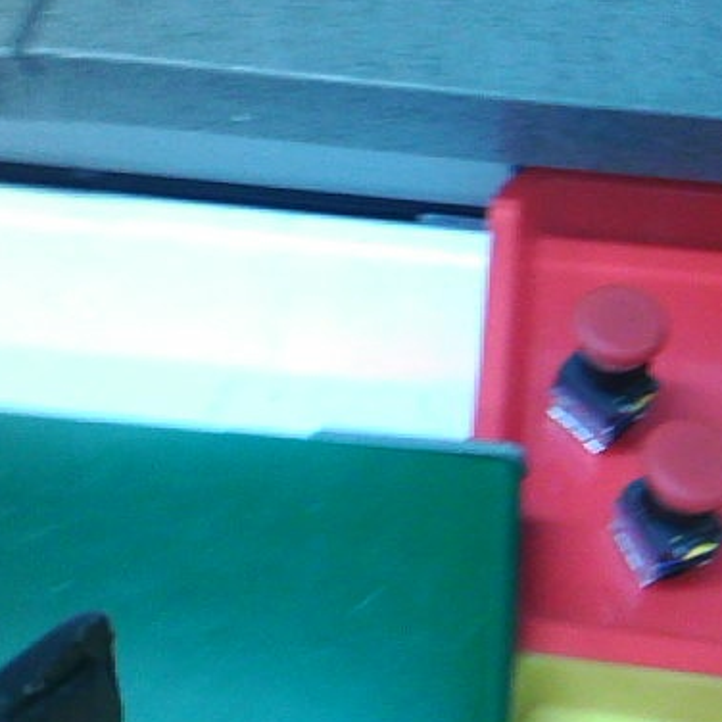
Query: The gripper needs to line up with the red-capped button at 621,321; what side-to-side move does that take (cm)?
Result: right by 6.8
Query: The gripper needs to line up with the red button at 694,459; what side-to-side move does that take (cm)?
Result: right by 8.8
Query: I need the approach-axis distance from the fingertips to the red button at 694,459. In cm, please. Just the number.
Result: 21.8
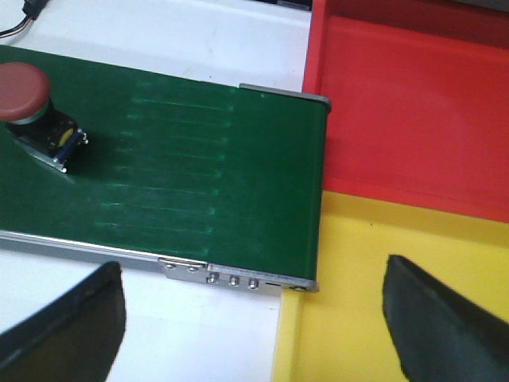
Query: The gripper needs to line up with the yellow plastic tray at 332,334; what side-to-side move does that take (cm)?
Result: right by 6.2
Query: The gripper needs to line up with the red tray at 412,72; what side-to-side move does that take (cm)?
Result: right by 17.3
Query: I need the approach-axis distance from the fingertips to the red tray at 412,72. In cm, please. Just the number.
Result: 35.9
